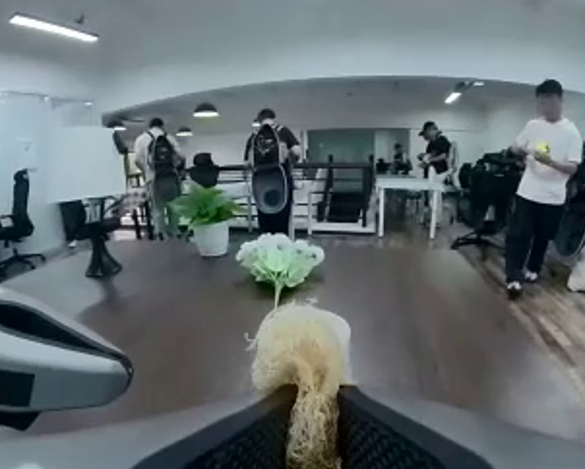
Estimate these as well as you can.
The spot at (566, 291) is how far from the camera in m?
About 1.794 m
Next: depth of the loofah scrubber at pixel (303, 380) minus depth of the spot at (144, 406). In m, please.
About -0.186 m
